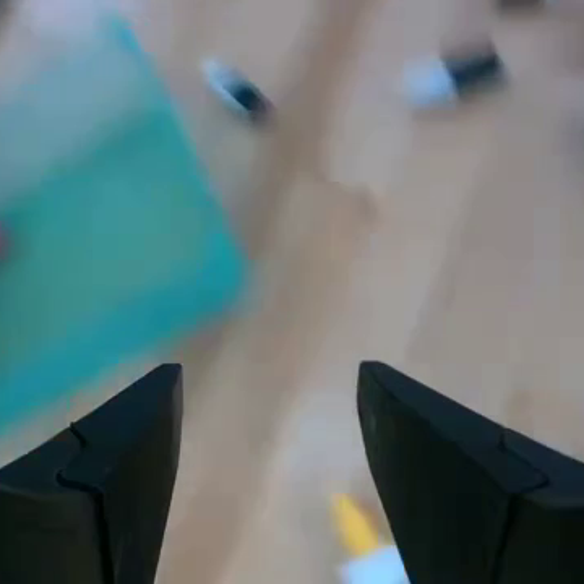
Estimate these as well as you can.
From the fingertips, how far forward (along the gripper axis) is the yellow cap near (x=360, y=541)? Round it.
6 cm
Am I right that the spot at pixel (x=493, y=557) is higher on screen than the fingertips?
no
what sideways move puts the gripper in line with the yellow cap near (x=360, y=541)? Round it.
4 cm right
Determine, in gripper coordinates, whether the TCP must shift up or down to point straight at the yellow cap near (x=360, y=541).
down
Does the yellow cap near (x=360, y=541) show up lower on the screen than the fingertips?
yes
